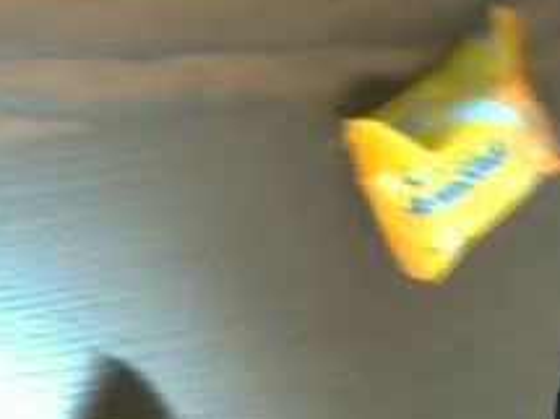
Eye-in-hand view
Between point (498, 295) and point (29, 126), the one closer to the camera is point (29, 126).
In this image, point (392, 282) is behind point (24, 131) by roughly 2.1 inches.
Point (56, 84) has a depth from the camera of 10.6 inches.
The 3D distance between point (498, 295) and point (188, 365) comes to 4.7 inches.
